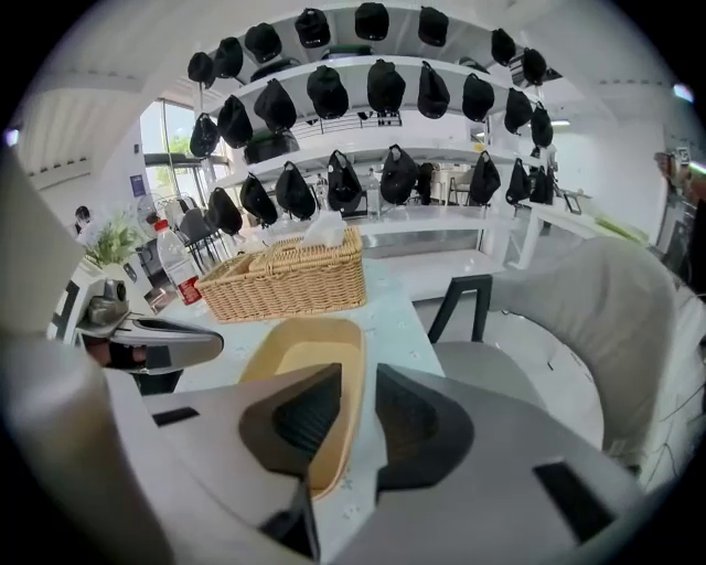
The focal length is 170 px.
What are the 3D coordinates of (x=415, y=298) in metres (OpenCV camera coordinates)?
(0.382, 0.095, 1.062)

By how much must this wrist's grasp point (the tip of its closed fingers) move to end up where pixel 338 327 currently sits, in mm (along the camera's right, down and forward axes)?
(-15, -4, 77)

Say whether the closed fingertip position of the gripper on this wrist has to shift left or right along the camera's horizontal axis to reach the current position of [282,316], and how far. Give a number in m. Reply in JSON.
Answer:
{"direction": "left", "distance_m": 0.122}

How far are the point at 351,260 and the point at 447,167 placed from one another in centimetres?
397.6

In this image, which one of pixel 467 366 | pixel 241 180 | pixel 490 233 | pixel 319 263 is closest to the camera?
pixel 319 263

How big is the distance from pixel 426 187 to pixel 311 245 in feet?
12.865

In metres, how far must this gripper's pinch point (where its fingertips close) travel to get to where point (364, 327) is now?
0.129

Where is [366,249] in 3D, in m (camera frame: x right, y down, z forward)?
(0.089, -0.318, 1.532)

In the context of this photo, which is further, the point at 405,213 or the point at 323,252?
the point at 405,213

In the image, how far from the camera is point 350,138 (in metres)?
4.635

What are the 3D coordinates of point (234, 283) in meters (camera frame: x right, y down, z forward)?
(-0.197, -0.002, 0.232)

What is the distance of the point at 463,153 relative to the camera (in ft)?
2.170

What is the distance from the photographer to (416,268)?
1303mm

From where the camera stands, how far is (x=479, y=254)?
137.2cm

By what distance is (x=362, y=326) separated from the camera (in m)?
0.236

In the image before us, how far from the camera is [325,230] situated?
0.227m

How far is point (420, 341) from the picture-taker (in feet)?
0.650

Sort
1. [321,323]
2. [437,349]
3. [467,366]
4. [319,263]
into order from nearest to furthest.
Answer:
1. [321,323]
2. [319,263]
3. [467,366]
4. [437,349]

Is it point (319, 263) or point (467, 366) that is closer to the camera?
point (319, 263)

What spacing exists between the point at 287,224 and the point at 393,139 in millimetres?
774

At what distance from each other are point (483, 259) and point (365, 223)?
46.67 inches

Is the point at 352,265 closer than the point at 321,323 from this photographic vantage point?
No

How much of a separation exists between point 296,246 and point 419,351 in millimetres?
249

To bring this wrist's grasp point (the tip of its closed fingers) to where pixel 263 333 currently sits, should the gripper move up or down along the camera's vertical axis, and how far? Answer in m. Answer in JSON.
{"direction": "down", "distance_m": 0.029}

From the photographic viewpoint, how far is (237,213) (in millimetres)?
702

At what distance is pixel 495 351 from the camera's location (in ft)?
1.233

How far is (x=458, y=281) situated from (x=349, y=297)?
25.7 cm
